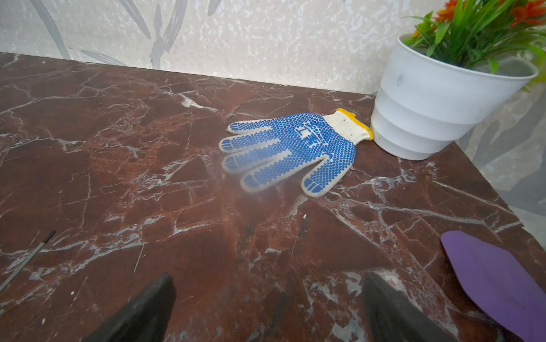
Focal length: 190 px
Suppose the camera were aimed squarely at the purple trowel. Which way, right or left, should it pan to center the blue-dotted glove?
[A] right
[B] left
[B] left
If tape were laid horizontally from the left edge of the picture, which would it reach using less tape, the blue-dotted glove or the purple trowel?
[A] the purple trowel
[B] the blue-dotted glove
[B] the blue-dotted glove
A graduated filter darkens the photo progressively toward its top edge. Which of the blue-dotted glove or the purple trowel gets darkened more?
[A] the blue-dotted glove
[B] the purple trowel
[A] the blue-dotted glove
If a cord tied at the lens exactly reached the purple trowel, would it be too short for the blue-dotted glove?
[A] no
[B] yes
[B] yes
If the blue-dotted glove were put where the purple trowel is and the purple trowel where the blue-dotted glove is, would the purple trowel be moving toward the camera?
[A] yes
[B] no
[B] no
